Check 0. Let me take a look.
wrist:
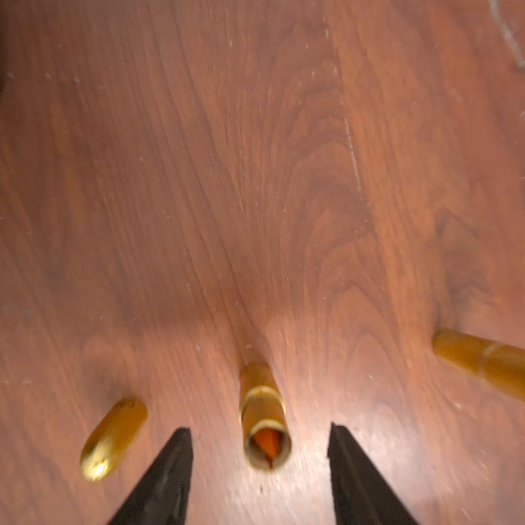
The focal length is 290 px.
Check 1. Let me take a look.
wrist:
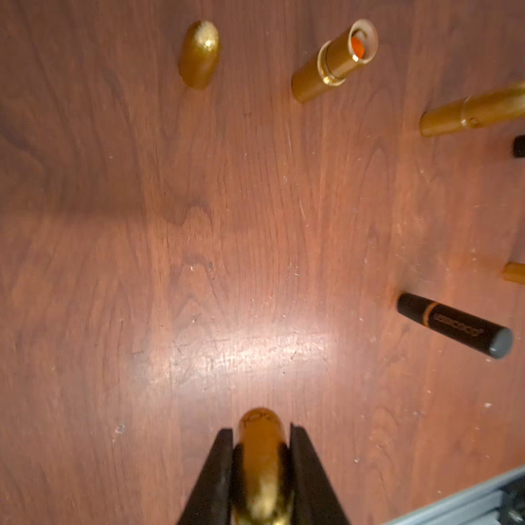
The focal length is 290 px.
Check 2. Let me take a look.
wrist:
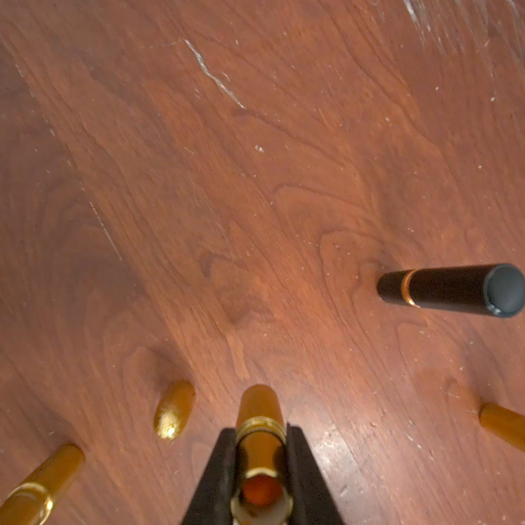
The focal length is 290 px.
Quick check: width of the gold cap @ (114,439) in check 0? Just about 1.6 centimeters.
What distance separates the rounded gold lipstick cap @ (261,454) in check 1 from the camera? I'd say 7.5 centimeters.
